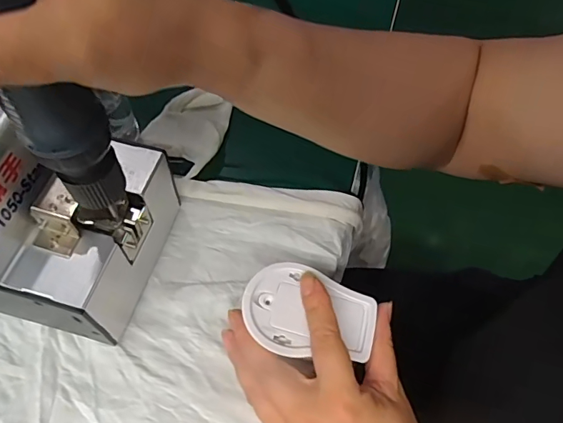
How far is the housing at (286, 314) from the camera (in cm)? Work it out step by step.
Endpoints: (241, 312), (377, 312)
Real size ≈ 9.0 cm
Apparent size = 377 - 241 = 136 px
Focal length ≈ 460 px
Distance = focal length * real size / apparent size = 460 * 9.0 / 136 = 30.4 cm
